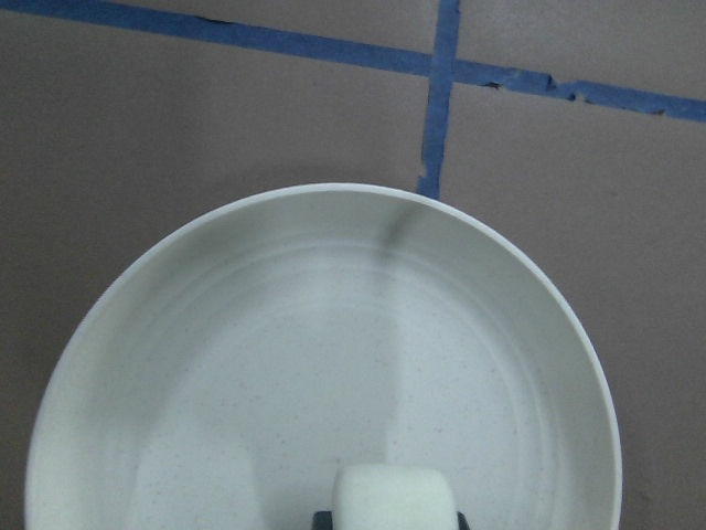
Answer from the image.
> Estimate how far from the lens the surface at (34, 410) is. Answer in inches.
8in
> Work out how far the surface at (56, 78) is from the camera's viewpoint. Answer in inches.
8in
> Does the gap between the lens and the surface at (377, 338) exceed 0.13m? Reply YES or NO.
YES
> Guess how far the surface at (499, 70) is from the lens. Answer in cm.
22cm
